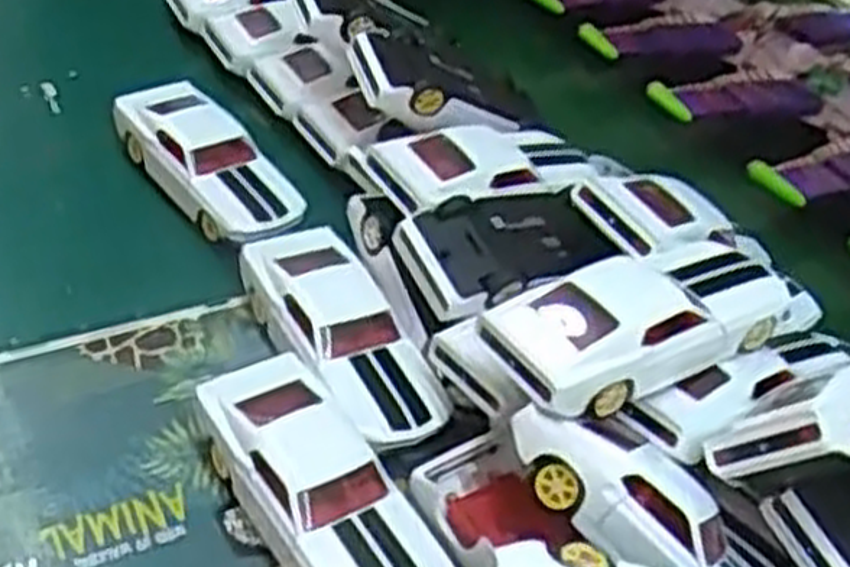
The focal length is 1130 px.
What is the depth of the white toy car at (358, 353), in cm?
51.4
